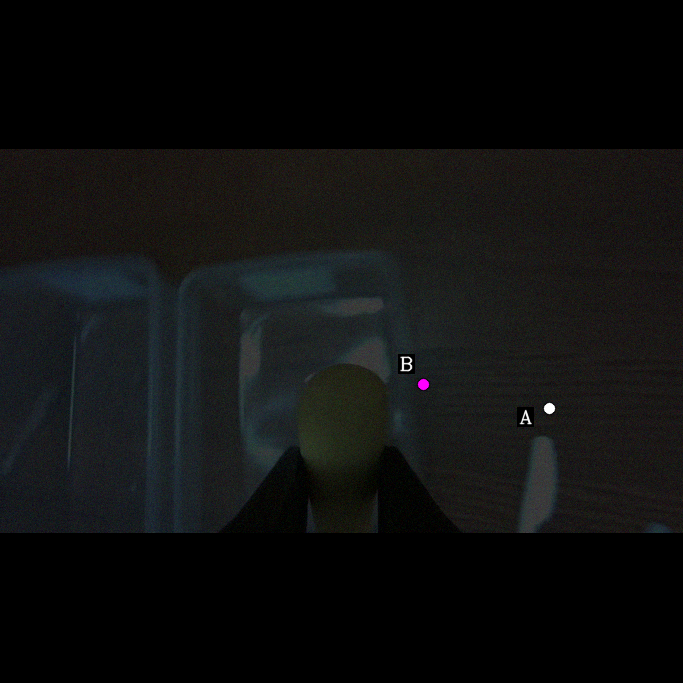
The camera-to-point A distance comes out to 329 mm.
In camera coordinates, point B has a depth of 349 mm.
